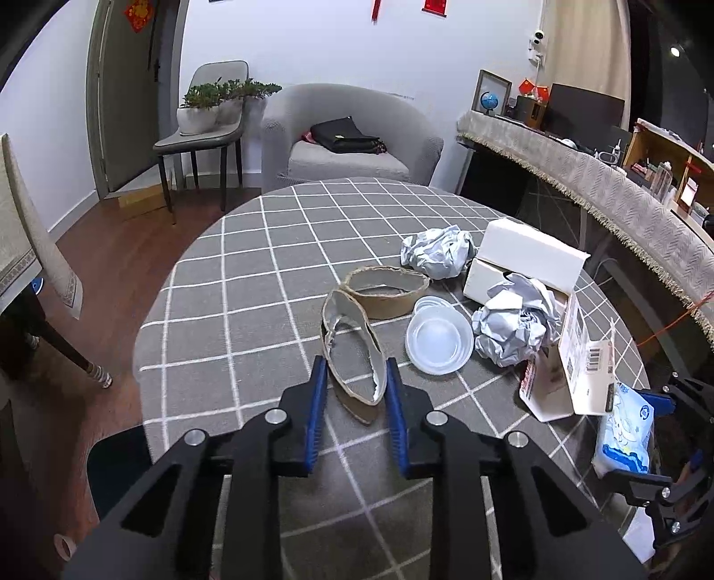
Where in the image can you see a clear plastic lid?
(439,341)

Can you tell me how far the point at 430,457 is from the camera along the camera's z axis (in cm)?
6.5

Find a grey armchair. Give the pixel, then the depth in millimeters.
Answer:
[353, 138], 1078 millimeters

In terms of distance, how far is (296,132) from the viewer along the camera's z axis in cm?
104.8

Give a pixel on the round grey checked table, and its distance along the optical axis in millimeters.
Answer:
(251, 286), 180 millimeters

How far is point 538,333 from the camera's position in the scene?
126 millimetres

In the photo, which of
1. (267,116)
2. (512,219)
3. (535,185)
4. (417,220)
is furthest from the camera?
(535,185)

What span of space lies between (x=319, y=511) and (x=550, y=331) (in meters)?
0.151

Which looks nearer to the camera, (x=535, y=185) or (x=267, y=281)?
(x=267, y=281)

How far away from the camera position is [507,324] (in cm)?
13.6

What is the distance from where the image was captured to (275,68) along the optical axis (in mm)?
1070

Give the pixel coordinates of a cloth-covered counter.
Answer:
[601,192]

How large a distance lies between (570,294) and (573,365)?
0.045 m

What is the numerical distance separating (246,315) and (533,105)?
73.92 inches

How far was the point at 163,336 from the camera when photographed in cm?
13.5

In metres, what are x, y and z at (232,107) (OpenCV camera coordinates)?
(-0.627, -0.965, 1.057)

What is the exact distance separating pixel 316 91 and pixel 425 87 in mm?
640

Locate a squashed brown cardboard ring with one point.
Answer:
(353,353)

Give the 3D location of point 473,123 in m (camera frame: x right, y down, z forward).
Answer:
(0.688, -1.004, 1.261)

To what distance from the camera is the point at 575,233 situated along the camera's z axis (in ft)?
3.370

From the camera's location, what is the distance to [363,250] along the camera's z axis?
0.231 metres

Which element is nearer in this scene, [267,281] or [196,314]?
[196,314]
